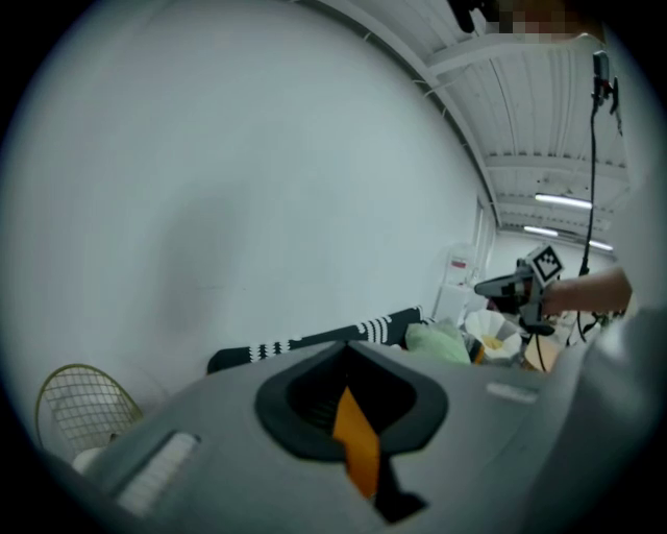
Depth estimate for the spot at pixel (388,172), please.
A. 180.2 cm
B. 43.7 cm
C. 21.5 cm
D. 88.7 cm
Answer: D
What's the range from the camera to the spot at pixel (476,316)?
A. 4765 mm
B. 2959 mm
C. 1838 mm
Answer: C
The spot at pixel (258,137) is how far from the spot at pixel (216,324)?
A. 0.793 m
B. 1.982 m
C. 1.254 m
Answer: A
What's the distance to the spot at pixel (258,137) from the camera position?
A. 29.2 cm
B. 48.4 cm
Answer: B
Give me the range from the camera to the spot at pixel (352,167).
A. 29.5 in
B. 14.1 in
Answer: A
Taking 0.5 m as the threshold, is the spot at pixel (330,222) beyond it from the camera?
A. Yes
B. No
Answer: A
